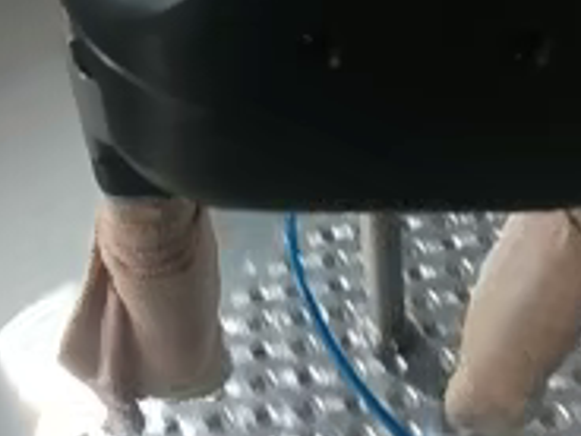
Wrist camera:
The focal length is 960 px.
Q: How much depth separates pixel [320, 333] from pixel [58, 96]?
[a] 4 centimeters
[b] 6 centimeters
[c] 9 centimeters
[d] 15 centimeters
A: [d] 15 centimeters
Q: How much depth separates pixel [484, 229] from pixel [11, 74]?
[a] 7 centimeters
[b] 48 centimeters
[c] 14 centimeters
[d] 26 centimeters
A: [c] 14 centimeters
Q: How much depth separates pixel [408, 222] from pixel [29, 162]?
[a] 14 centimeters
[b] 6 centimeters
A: [b] 6 centimeters
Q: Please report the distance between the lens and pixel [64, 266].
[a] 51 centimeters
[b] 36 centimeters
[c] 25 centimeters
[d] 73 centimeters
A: [b] 36 centimeters
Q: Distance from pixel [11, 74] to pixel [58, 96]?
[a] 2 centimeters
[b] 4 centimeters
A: [b] 4 centimeters
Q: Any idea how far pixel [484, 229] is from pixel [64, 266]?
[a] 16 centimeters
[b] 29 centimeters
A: [a] 16 centimeters
